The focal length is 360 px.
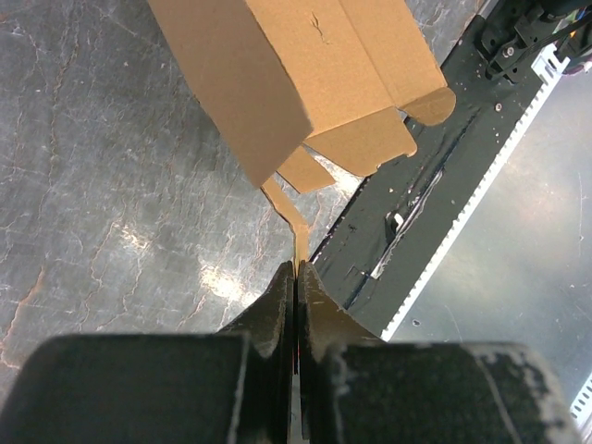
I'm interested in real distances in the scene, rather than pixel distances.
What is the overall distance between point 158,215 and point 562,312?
0.51m

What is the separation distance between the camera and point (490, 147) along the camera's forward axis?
390mm

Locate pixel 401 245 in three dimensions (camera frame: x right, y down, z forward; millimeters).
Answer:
(103, 23, 374)

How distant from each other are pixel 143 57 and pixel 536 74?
39.9 cm

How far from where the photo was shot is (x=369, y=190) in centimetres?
35.5

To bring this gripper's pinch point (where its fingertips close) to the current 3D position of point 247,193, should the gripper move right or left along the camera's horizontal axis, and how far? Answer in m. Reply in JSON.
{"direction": "left", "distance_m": 0.045}

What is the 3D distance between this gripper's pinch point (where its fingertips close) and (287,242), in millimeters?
189

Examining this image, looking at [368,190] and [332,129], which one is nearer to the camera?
[332,129]

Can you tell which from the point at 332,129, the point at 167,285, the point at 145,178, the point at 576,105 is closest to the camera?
the point at 332,129

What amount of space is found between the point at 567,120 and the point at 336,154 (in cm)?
34.3

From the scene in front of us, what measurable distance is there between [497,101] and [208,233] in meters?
0.33

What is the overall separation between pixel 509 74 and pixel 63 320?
1.565 ft

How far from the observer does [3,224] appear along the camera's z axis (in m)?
0.26

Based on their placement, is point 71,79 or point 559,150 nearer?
point 71,79

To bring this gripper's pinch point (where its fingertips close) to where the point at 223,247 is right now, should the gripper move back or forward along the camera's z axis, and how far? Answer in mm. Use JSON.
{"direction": "forward", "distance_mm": 170}

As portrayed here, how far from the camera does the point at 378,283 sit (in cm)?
37.3

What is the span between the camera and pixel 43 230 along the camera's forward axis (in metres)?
0.27

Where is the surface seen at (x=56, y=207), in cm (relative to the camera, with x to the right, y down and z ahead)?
(-18.6, -1.2, 27.3)

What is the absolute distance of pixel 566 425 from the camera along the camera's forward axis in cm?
2.9

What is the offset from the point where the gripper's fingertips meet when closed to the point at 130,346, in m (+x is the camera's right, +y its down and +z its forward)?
(-0.013, -0.008, -0.116)

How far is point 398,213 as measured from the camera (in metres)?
0.37

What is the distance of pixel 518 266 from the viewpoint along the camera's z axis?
0.43 metres

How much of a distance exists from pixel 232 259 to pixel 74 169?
0.14 m

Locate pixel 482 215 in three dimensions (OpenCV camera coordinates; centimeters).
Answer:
(20.2, -0.8, 40.3)

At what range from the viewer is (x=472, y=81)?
0.37 metres

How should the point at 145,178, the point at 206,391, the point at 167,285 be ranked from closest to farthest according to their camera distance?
1. the point at 206,391
2. the point at 145,178
3. the point at 167,285

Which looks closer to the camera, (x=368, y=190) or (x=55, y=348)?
(x=55, y=348)
